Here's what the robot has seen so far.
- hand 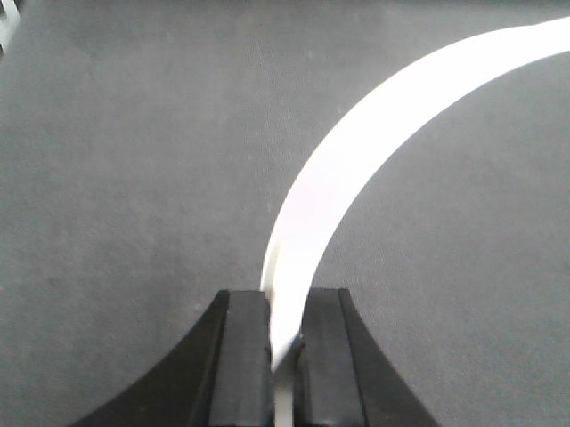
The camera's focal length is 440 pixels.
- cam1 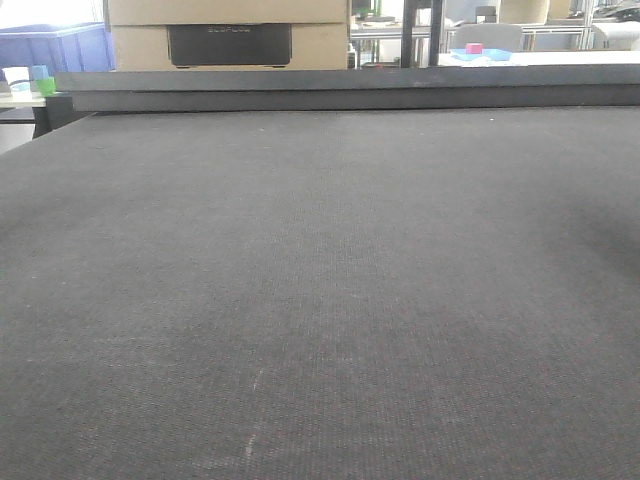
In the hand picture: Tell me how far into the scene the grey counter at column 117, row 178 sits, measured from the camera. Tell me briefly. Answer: 47.6 centimetres, roughly.
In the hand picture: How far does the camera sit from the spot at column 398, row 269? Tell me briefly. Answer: About 43.3 centimetres.
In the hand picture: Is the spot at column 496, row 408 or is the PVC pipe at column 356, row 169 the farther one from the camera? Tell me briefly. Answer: The spot at column 496, row 408.
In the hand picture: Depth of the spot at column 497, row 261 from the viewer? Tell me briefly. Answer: Depth: 45.0 centimetres.
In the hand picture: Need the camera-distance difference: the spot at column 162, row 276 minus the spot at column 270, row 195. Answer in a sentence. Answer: I'd say -7.0 centimetres.
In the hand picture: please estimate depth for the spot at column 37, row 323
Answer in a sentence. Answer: Its depth is about 37.4 centimetres.
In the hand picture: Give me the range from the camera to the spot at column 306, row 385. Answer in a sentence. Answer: I'd say 8.0 centimetres.
